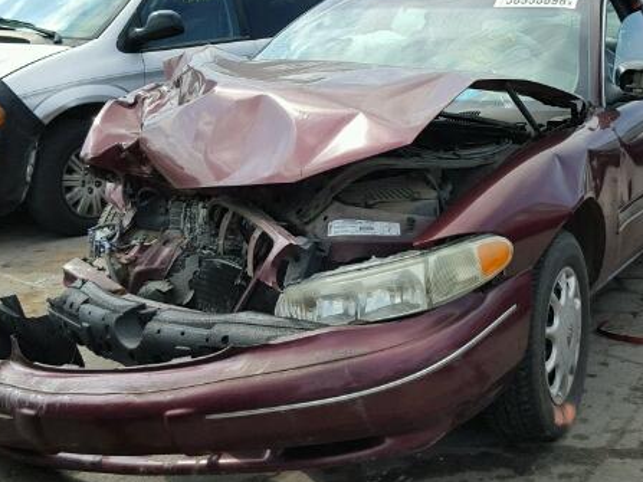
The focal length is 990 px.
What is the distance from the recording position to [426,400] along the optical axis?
2.75 m

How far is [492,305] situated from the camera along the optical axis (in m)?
2.91

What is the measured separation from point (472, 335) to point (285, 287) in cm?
57

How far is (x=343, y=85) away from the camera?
3451 millimetres

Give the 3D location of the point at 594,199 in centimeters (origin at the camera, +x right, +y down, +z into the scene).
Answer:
(103, -16, 367)

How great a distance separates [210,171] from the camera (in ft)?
10.4

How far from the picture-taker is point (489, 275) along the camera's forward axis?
289 centimetres

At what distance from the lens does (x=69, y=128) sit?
20.1ft

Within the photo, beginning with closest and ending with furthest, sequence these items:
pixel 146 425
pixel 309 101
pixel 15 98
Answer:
1. pixel 146 425
2. pixel 309 101
3. pixel 15 98

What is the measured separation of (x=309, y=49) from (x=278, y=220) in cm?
160

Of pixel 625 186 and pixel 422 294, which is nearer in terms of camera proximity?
pixel 422 294

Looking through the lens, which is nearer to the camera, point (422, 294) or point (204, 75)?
point (422, 294)

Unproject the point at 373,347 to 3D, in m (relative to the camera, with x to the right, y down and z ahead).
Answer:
(0.14, 0.29, 2.73)

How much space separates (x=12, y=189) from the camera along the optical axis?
5899 millimetres

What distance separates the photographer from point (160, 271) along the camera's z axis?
3334 millimetres

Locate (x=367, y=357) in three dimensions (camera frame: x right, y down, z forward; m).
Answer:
(0.13, 0.32, 2.71)

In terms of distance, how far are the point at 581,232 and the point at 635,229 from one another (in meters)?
0.63

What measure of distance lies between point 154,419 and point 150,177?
1.02 m

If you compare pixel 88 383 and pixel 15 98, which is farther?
pixel 15 98

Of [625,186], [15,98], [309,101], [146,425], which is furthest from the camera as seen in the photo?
[15,98]

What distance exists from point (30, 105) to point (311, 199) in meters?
3.23

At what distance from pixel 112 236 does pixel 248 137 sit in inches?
28.9

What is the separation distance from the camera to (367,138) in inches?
119
